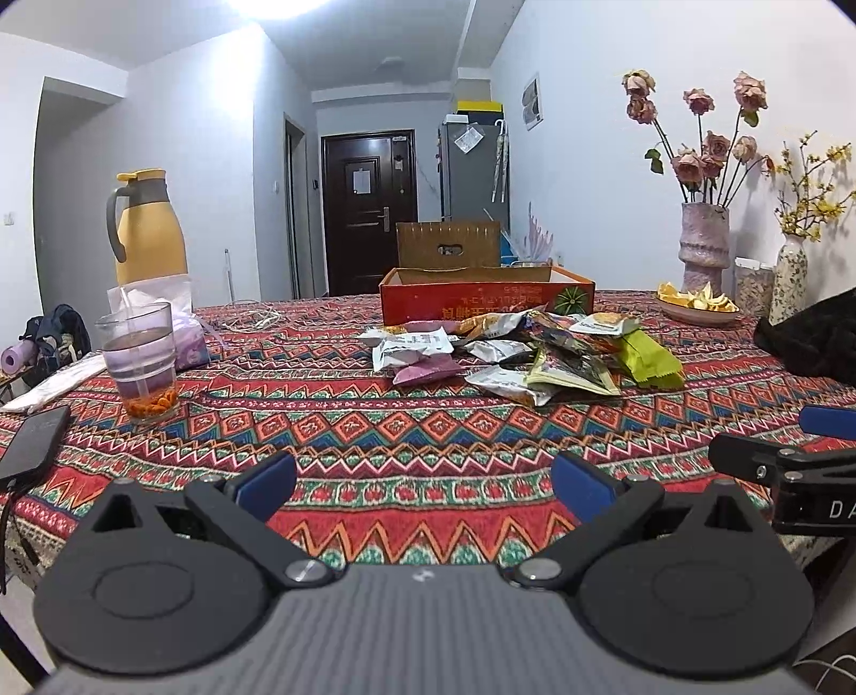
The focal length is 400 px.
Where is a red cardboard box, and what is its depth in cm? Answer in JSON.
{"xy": [411, 295], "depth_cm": 57.4}
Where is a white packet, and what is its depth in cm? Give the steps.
Position in the image: (405, 348)
Edge pixels: (372, 356), (449, 339)
Size in the image = sqrt((449 - 372)^2 + (356 - 339)^2) = 79 px
True size: about 8.1 cm
Distance from the camera = focal length * true size / size in the image = 400 * 8.1 / 79 = 41.0 cm
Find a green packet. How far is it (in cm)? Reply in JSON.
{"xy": [551, 368], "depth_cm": 35.8}
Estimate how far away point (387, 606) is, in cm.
5.0
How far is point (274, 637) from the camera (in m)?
0.041
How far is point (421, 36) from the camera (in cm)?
275.9
